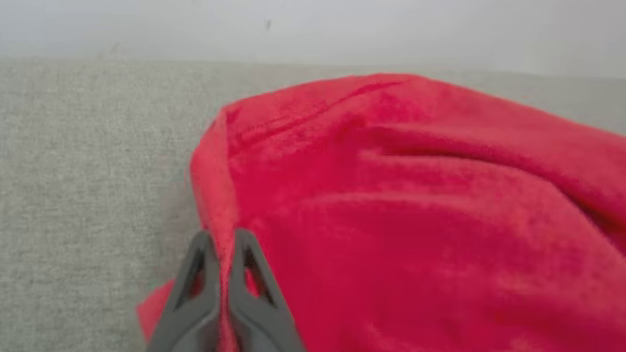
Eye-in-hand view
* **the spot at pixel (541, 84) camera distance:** 360 mm
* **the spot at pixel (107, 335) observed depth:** 114 mm
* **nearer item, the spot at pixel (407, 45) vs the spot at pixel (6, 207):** the spot at pixel (6, 207)
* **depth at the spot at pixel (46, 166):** 152 mm
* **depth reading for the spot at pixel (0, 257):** 119 mm
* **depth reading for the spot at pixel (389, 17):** 589 mm
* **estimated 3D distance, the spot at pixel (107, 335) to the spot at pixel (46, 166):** 78 mm
